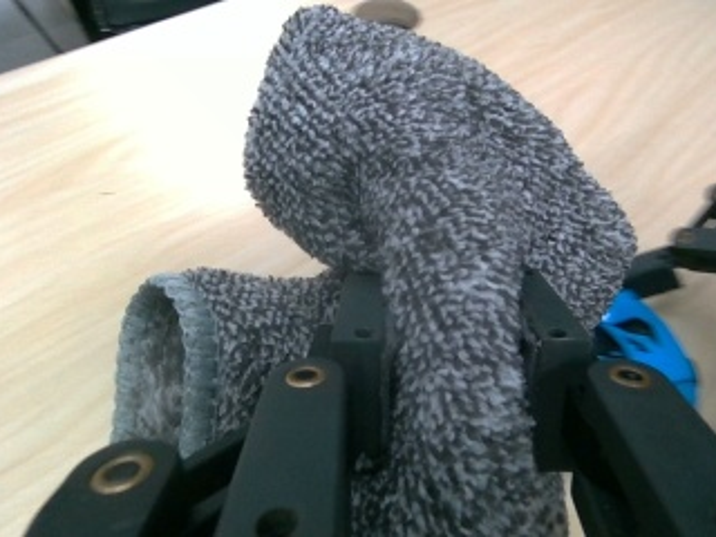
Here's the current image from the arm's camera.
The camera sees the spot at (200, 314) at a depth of 10.2 centimetres.
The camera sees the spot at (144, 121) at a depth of 28.6 centimetres.
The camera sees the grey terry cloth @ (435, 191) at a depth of 8.4 centimetres.
